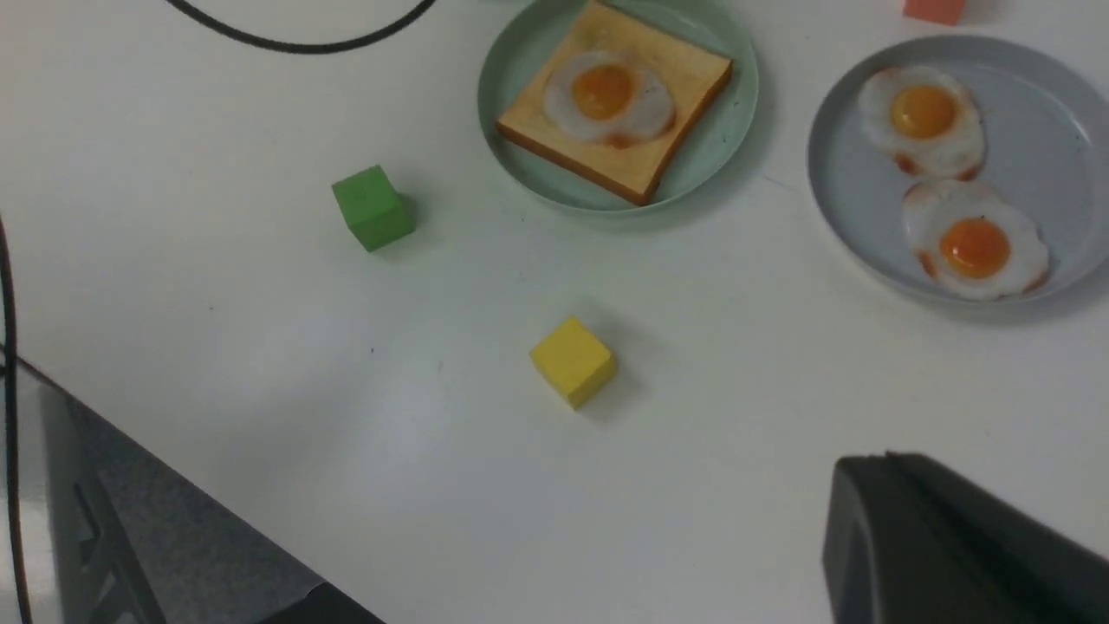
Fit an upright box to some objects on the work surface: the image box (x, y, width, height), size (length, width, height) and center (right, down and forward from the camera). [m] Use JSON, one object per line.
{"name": "yellow cube", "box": [530, 316, 87, 94], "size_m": [0.038, 0.035, 0.033], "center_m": [0.012, 0.033, 0.460]}
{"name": "green cube", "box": [332, 166, 83, 85], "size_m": [0.039, 0.036, 0.035], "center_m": [-0.116, -0.066, 0.519]}

